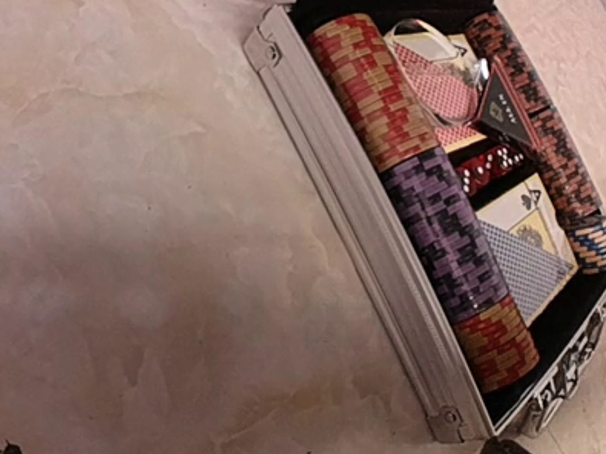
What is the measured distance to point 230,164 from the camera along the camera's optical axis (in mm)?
216

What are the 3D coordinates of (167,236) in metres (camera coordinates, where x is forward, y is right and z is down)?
(0.191, -0.048, 0.004)

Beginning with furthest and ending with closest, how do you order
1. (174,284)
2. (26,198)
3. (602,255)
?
(602,255)
(174,284)
(26,198)

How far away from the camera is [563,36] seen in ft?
1.657

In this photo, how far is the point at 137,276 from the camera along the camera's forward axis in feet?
0.587

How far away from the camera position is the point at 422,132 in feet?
0.728

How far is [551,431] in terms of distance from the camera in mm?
282

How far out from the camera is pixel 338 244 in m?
0.234

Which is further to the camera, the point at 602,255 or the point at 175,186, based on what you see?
the point at 602,255

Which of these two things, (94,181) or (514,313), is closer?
(94,181)

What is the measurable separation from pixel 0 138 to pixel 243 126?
100mm

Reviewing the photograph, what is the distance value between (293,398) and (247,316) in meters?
0.036

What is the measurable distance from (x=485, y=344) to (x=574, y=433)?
5.93 inches

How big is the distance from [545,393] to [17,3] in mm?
294

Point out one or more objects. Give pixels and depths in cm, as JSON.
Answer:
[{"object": "silver case", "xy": [365, 236], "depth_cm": 22.4}]

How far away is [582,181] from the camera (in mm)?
309

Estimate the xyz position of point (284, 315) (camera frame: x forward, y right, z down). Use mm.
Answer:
(207, -7, 34)

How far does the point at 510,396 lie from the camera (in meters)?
0.218
